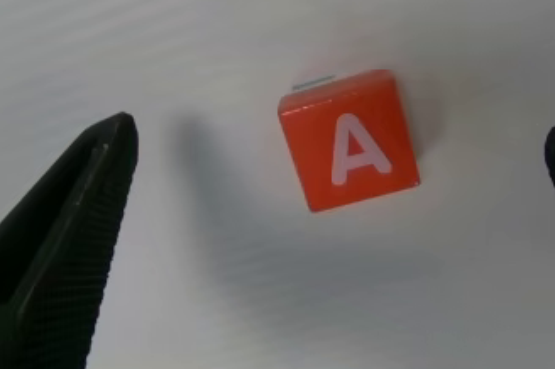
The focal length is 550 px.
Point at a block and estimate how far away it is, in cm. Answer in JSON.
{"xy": [349, 143], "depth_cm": 13.6}
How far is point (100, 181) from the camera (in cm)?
10.3
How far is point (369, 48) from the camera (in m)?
0.14
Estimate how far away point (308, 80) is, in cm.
14.6
